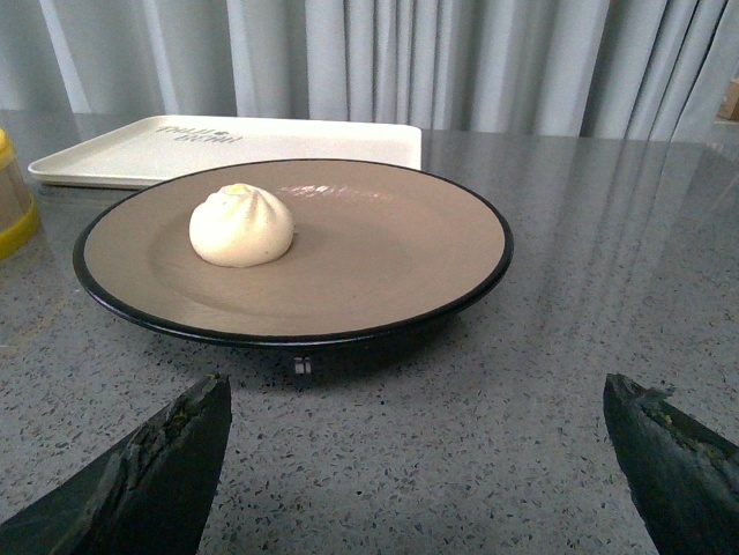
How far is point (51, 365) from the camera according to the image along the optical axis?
0.218 meters

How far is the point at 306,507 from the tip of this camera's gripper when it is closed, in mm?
85

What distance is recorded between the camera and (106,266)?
20.4cm

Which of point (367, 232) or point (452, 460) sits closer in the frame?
point (452, 460)

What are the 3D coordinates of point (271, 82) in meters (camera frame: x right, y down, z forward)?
(-0.144, -0.296, 0.674)

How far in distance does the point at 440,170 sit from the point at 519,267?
8.92 inches

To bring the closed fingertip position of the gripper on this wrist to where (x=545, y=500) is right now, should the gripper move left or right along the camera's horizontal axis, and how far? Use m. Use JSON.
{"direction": "right", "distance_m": 0.054}

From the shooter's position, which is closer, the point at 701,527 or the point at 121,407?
the point at 701,527

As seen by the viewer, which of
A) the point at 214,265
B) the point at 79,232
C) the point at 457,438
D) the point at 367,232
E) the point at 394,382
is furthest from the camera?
the point at 79,232

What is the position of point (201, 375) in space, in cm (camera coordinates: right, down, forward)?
(-7.8, 4.3, 21.3)

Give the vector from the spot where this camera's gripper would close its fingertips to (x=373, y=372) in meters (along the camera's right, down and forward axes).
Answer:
(-0.006, 0.020, 0.116)

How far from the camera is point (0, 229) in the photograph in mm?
309

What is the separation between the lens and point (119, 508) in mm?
63

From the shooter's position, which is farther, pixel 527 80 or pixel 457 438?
pixel 527 80

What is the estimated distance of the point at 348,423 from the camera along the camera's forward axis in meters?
0.190

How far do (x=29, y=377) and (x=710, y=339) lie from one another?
0.344 metres

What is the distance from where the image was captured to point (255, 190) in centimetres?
25.5

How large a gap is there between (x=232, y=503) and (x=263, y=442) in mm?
27

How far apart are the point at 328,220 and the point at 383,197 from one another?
0.042 metres

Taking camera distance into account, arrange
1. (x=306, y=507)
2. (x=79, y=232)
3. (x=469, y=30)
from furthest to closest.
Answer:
(x=469, y=30)
(x=79, y=232)
(x=306, y=507)

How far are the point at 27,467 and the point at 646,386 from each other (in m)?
0.261

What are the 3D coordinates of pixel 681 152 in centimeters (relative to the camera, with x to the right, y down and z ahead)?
(40.4, -17.0, 59.0)

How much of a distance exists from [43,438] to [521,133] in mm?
674

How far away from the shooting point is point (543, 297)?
10.98 inches

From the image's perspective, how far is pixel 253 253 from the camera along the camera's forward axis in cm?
24.6

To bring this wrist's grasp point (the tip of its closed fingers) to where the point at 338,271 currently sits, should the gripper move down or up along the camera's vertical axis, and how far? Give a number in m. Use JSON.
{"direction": "up", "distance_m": 0.029}

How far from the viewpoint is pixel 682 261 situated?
1.067ft
